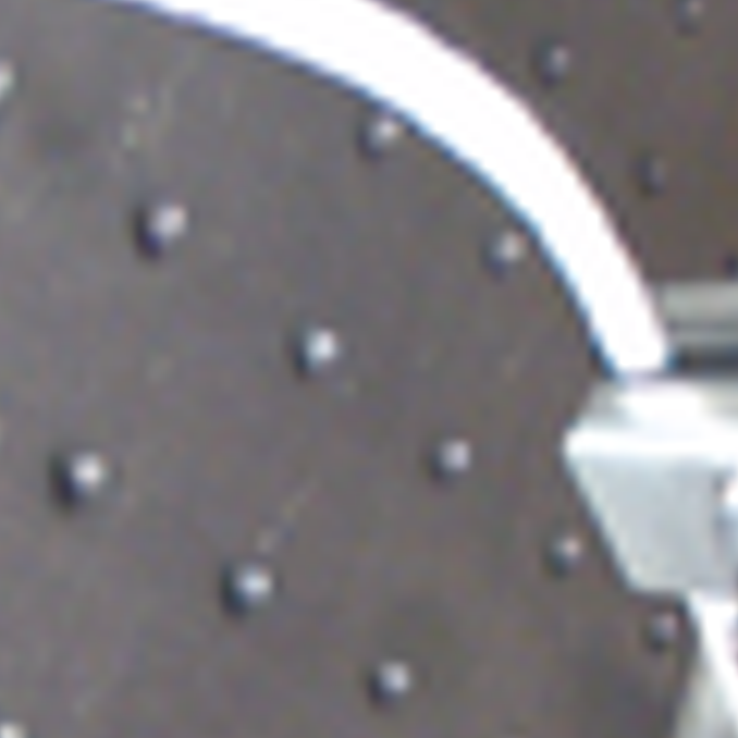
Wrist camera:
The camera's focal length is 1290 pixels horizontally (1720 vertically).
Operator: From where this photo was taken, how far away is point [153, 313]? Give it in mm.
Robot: 152 mm, roughly.
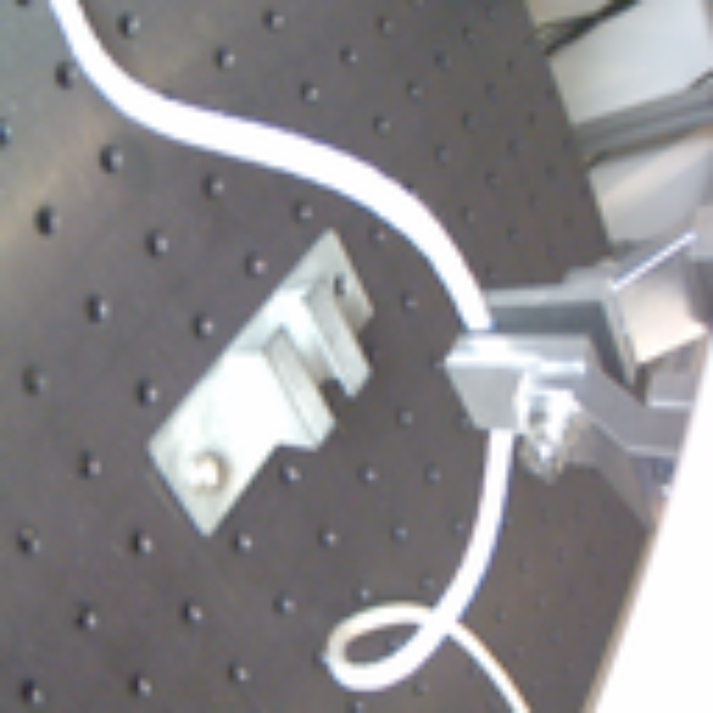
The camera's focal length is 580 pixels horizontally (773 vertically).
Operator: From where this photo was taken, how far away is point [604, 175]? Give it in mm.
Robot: 1130 mm, roughly.
